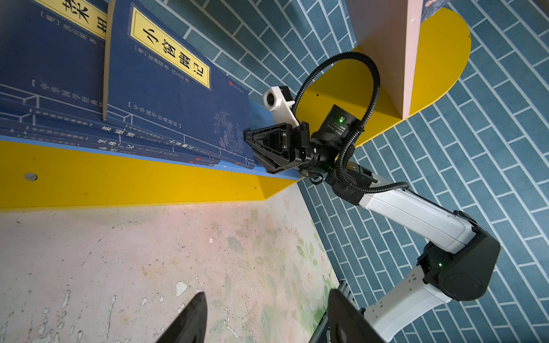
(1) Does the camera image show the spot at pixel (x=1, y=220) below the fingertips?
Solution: Nope
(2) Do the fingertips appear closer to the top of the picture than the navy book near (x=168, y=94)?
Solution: Nope
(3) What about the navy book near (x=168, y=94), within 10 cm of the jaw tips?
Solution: Nope
